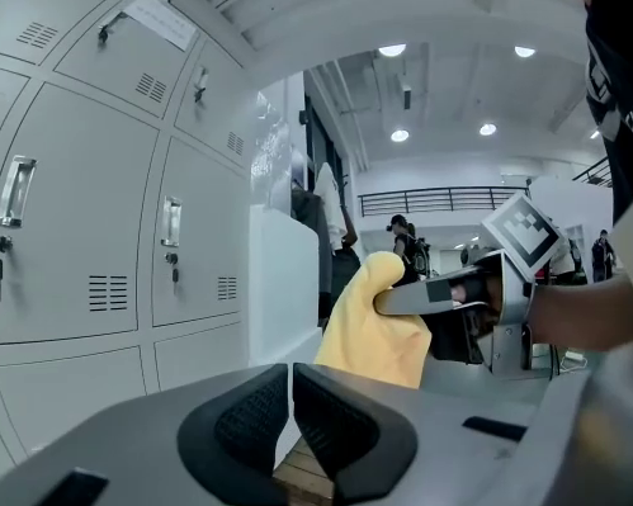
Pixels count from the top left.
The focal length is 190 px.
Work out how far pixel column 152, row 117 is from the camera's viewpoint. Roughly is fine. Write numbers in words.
two hundred eighty millimetres

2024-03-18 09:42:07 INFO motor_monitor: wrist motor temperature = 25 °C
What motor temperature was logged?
25 °C

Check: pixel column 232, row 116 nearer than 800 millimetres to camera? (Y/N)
Y

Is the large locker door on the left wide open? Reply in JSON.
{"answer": "no"}

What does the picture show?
A hand-held gripper holds a yellow cloth beside a wall of grey lockers in a bright indoor space, with people in the background.

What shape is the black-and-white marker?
Square, tilted like a diamond

